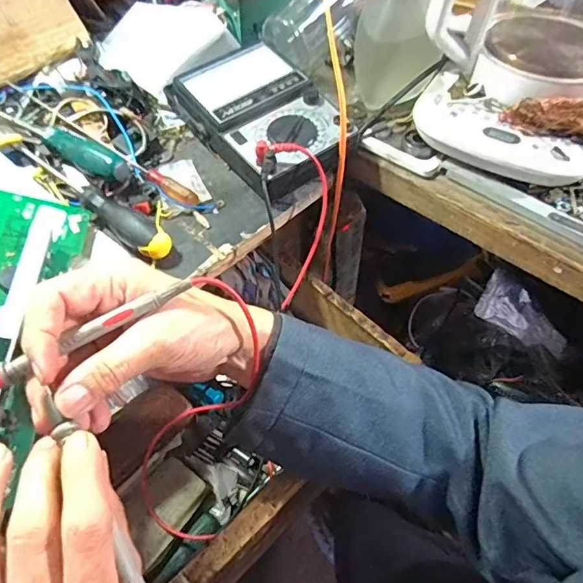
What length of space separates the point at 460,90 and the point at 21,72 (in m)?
0.452

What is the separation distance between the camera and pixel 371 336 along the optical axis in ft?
1.520

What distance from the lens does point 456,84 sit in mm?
479

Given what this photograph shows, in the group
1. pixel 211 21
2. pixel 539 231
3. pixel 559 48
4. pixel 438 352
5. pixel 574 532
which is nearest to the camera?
pixel 574 532

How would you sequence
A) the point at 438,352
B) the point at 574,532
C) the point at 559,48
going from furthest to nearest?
the point at 438,352 > the point at 559,48 > the point at 574,532

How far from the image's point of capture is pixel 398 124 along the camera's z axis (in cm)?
49.6

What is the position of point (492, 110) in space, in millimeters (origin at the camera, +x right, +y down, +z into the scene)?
(187, -168, 449)

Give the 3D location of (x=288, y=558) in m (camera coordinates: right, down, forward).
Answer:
(-0.007, 0.562, 0.984)

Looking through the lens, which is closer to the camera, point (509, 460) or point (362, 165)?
point (509, 460)

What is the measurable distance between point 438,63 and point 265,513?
44.7 cm

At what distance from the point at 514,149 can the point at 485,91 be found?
7.8 cm

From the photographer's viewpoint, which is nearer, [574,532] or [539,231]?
[574,532]

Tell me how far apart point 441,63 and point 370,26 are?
0.082 meters

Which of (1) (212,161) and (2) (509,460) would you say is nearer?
(2) (509,460)

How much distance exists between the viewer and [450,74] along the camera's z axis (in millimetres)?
461

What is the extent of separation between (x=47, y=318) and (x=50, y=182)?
245mm

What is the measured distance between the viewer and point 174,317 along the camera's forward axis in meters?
0.274

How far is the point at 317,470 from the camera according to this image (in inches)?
13.82

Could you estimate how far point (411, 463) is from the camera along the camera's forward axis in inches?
13.39

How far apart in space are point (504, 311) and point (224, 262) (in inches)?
18.21

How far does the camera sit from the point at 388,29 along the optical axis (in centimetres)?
45.5

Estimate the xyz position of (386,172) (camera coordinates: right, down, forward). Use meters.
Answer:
(0.093, -0.117, 0.472)

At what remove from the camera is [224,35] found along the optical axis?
20.76 inches
